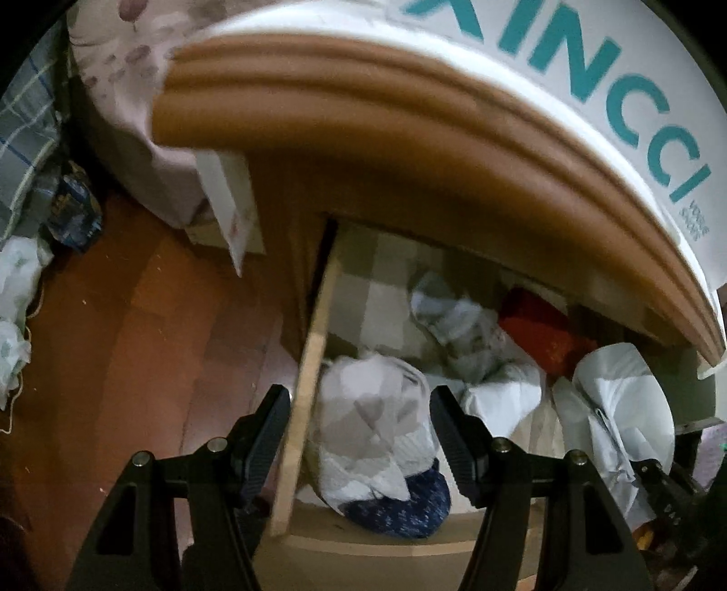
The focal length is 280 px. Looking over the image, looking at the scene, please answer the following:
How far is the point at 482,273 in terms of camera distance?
0.291 meters

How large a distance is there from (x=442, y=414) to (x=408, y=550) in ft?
0.411

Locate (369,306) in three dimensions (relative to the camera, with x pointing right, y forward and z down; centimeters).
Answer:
(0.9, 26.0, -0.6)

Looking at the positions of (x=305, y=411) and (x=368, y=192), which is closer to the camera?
(x=368, y=192)

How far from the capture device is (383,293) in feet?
0.873

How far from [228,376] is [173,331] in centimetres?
15.5

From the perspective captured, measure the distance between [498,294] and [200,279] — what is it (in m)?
0.543

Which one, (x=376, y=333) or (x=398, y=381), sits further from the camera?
(x=376, y=333)

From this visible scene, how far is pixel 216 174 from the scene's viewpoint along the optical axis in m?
0.137

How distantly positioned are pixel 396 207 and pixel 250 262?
1.636ft

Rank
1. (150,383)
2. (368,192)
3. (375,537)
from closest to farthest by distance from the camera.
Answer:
(368,192), (375,537), (150,383)

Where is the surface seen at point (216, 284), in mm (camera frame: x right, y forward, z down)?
(-292, 521, -58)

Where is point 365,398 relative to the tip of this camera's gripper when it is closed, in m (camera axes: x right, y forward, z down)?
(0.004, 0.035, 0.018)

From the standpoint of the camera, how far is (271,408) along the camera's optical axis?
0.097 metres

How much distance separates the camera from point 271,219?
0.460 ft

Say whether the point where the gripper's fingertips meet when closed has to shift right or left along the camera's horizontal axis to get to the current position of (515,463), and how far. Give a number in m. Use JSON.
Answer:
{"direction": "right", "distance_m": 0.046}

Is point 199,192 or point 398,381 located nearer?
point 398,381

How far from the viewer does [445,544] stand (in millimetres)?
140

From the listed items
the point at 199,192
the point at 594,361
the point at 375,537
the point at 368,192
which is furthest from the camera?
the point at 199,192

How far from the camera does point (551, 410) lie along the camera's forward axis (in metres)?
0.258

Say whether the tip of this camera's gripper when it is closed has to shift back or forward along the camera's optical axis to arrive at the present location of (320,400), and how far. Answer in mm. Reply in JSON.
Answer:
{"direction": "forward", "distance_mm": 41}

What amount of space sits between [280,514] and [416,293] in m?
0.219

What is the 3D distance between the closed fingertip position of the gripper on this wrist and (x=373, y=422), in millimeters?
47

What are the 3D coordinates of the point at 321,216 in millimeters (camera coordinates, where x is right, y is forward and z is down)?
(-21, 147, -53)

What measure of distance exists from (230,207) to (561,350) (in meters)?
0.336

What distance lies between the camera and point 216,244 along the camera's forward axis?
1.754 ft

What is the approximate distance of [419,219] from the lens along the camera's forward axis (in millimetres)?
122
